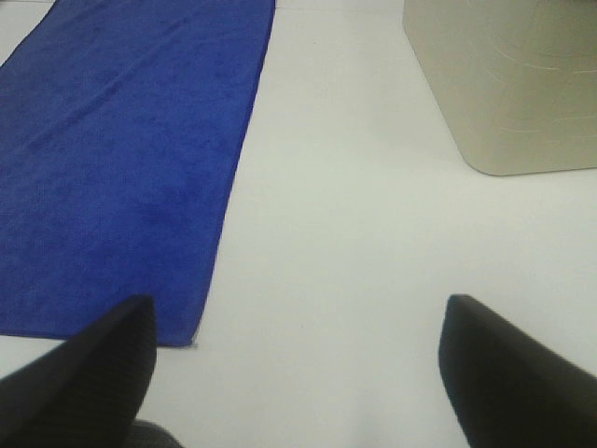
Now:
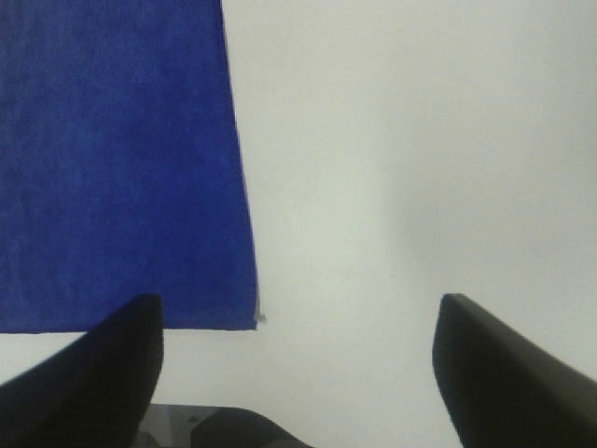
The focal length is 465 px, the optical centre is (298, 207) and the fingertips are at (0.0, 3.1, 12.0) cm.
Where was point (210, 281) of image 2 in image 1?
[164, 311]
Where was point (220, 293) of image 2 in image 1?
[169, 321]
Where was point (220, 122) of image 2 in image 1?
[214, 216]
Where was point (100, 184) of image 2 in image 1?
[106, 234]
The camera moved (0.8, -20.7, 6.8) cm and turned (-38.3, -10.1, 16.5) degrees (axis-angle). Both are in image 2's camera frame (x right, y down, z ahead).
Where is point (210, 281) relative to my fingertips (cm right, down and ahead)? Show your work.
In image 1: (164, 311)
Lens distortion: small
Corrected for the turn = (164, 311) rotated by (38.3, 10.1, -16.5) degrees = (235, 14)
Disparity in y = 14 - 281 = -267 px
Pixels from centre = 14 - 207 = -193 px
Depth = (focal length * move down - pixels from centre * move ahead) / disparity = (465 * (-20.7) - (-193) * 6.8) / (-267) = (-9625.5 - (-1312.4)) / (-267) = -8313.1 / (-267) = 31.1 cm
Right of the camera = (x - centre x) * depth / focal length = (210 - 298) * 31.1 / 465 = -5.9 cm
Down from the camera = (y - centre y) * depth / focal length = (281 - 207) * 31.1 / 465 = 4.9 cm
From the fingertips = (right, down, depth) - fingertips = (-5.9, 4.9, 31.1) - (0.0, 3.1, 12.0) = (-5.9, 1.8, 19.1) cm
Between the fingers? no
